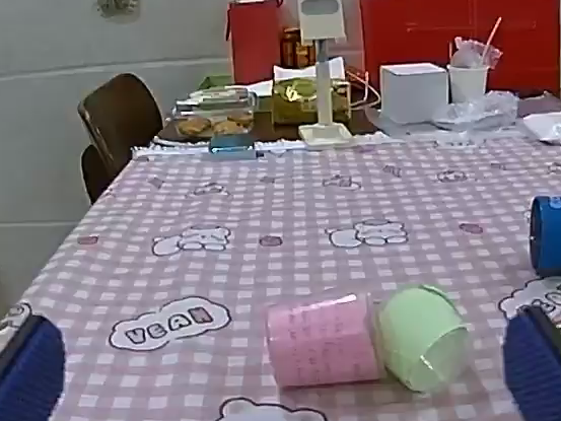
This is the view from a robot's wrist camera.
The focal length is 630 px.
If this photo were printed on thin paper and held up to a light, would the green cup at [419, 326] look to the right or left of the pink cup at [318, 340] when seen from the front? right
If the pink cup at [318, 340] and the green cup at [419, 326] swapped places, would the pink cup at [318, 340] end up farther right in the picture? yes
